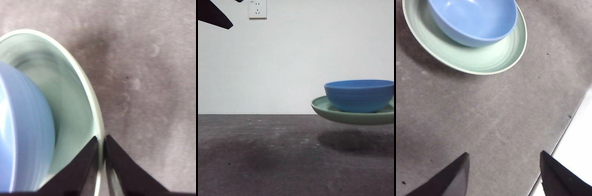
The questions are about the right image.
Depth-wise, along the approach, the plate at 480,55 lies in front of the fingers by 309 millimeters.
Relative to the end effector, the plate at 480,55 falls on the left.
